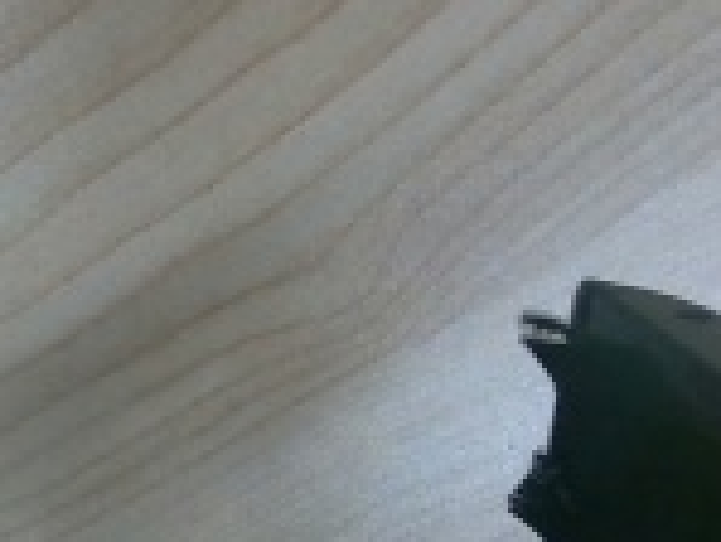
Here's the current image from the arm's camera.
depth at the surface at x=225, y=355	162 mm
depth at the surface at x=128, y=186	161 mm
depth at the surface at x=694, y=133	176 mm
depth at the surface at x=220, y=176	163 mm
